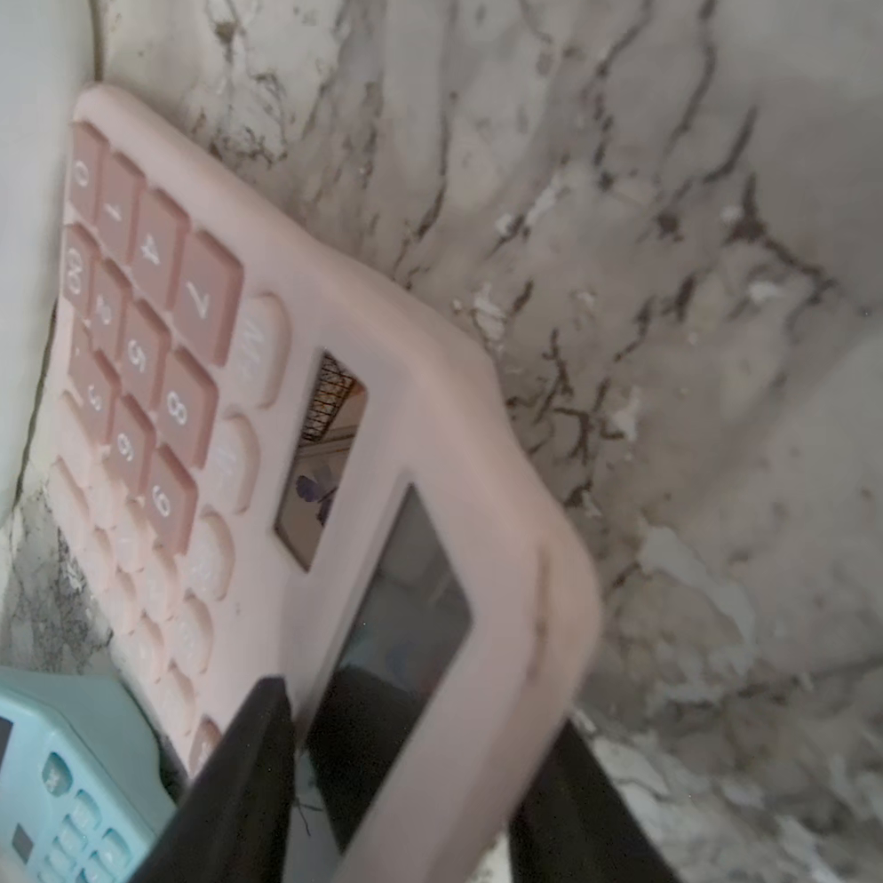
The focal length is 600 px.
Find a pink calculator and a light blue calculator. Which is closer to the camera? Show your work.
Pink calculator: at (310, 516), depth ≈ 8.8 cm
Light blue calculator: at (37, 752), depth ≈ 18.6 cm
Comparison: 8.8 < 18.6
Closer to the camera: pink calculator
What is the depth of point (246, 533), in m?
0.102
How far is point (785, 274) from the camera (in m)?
0.070
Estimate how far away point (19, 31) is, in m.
0.119
